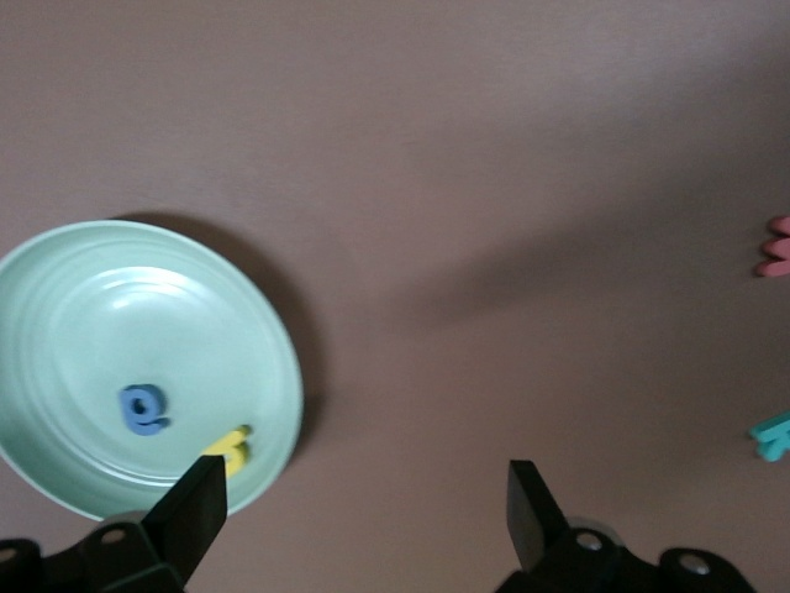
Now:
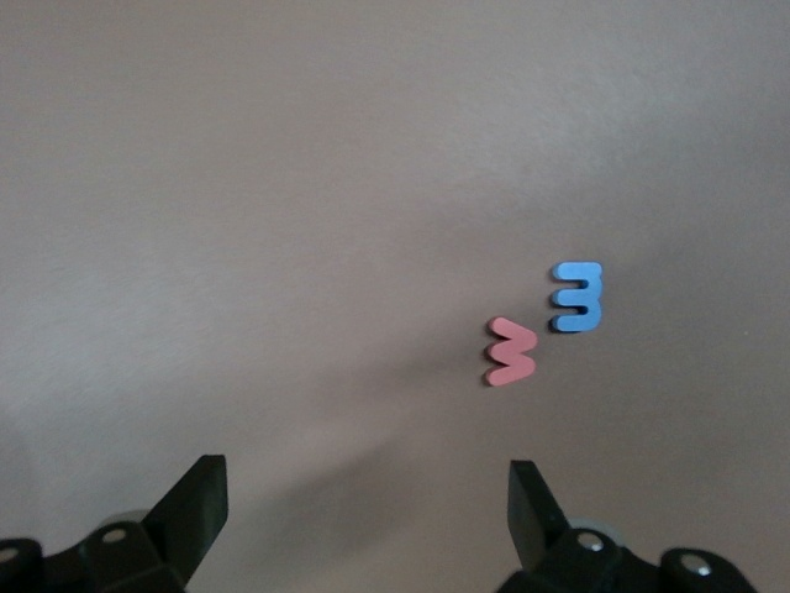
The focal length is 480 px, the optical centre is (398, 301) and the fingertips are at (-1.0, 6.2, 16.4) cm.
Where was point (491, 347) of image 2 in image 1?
[771, 243]
